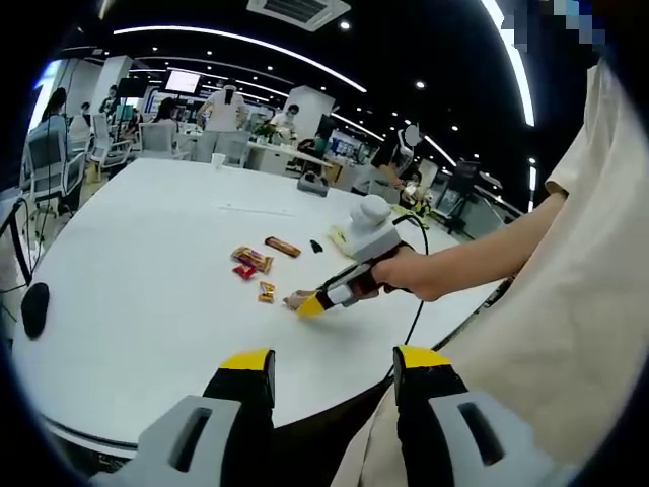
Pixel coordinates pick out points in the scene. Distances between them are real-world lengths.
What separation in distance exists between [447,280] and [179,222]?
0.548 meters

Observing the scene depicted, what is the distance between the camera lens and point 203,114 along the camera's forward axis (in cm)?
175.7

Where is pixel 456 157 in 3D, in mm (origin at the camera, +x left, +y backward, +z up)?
(-3517, -4871, 2551)

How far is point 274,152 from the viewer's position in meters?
2.699

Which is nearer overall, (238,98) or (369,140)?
(238,98)

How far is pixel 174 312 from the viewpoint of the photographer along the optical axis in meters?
0.237

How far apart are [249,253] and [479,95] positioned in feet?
13.601

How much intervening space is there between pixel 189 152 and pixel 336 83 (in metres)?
4.306

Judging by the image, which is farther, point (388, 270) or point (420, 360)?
point (388, 270)

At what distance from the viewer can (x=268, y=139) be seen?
9.691 feet

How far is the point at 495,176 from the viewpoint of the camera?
15.004 feet

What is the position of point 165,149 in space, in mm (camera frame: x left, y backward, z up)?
(1550, -1421, 937)

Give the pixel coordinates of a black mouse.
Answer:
(33,309)

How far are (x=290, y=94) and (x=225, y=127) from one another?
13.503 ft

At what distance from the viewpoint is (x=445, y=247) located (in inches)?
49.94

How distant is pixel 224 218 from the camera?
1.713 ft

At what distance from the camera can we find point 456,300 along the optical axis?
0.622 meters

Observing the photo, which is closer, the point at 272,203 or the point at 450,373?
the point at 450,373
